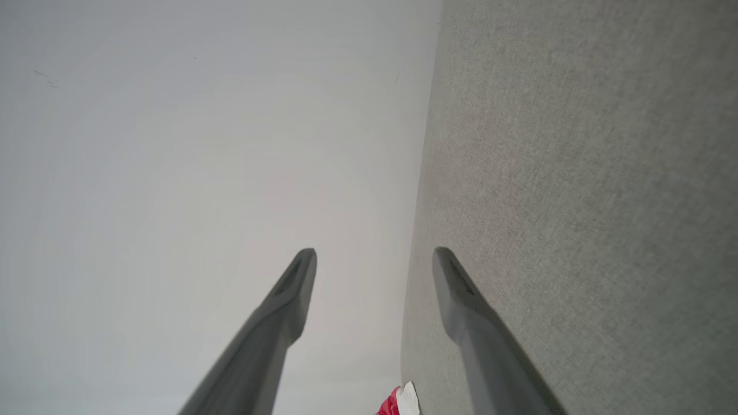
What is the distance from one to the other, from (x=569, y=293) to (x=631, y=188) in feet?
0.20

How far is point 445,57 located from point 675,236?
10.36 inches

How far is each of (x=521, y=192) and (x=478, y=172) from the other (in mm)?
53

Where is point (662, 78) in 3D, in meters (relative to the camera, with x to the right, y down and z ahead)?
(0.106, -0.046, 0.097)

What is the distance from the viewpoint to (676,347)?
0.326 feet

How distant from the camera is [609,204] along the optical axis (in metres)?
0.12

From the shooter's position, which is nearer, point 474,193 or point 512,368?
point 512,368

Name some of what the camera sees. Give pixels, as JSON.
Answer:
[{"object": "garment", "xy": [397, 403]}]

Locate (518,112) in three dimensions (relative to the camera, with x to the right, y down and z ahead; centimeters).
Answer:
(9.2, -5.7, 17.2)

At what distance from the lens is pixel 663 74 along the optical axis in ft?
0.32

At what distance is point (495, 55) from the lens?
0.19 meters

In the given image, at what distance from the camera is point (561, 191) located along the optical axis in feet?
0.47

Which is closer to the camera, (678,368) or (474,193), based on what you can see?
(678,368)

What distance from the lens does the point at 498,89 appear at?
19.2 cm

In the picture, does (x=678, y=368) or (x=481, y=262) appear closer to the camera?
(x=678, y=368)

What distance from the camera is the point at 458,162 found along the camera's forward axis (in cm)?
25.8

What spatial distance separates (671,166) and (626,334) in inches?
2.85

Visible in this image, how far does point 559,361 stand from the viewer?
0.508ft
